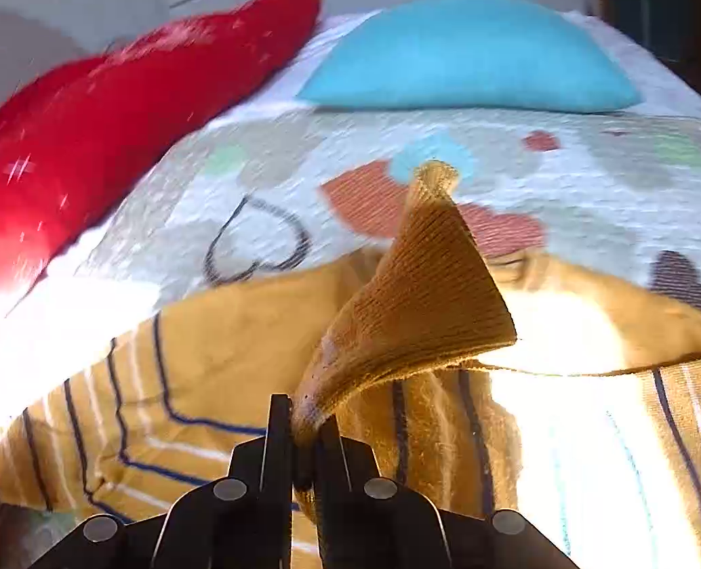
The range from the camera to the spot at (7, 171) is 35.9 centimetres.
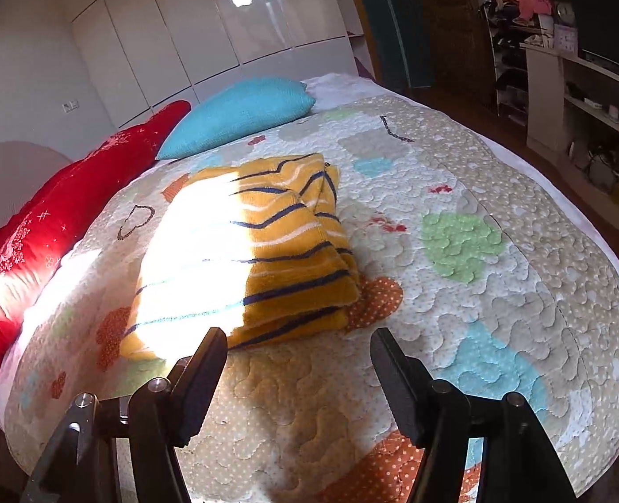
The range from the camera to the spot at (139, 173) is 78.8 centimetres.
